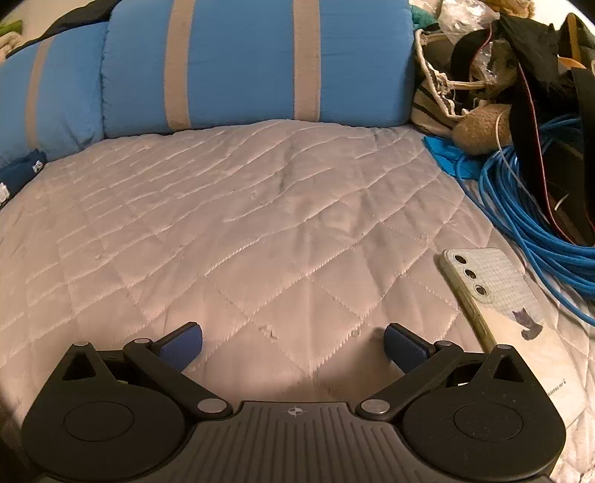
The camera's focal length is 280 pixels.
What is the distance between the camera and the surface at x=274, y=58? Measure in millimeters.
348 mm or so.
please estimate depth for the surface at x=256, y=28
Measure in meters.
The surface at x=256, y=28 sits about 0.321 m away.
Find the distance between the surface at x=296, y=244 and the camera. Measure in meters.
Roughly 0.193 m from the viewpoint.
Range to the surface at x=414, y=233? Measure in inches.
Depth: 8.2 in.
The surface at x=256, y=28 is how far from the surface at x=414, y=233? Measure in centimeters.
They're about 39.1 cm apart.
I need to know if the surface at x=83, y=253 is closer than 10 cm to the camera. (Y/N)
N.
